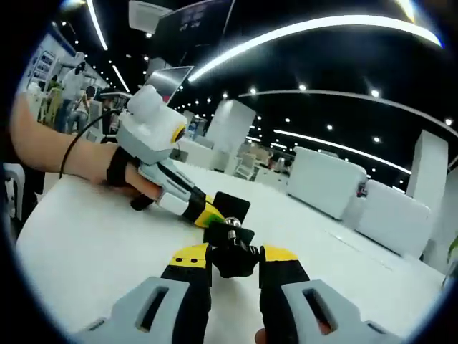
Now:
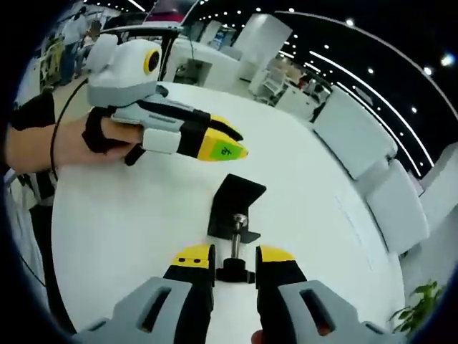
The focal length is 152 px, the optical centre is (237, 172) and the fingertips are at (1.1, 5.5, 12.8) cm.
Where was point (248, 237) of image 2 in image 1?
[243, 232]
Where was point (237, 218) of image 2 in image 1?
[231, 220]
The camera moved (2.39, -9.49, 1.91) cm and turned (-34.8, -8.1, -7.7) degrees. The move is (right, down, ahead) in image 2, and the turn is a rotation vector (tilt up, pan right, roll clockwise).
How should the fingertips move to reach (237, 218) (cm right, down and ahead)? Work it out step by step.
Same point in image 1: (231, 220)
Lens distortion: small
Without the rotation = (231, 220) rotated by (34.8, 8.1, 7.7) degrees = (253, 125)
Shift in y = 125 - 218 = -93 px
Pixels from centre = 125 - 172 = -47 px
Depth = (focal length * move down - pixels from centre * move ahead) / shift = (152 * (-9.49) - (-47) * 1.91) / (-93) = (-1442.48 - (-89.77)) / (-93) = -1352.71 / (-93) = 14.5 cm
Right of the camera ~ 0.1 cm
Down from the camera ~ 4.5 cm
Offset = (right, down, depth) - fingertips = (0.1, 4.5, 14.5) - (1.1, 5.5, 12.8) = (-1.0, -1.0, 1.7) cm
Would the fingertips close on that exact spot? no
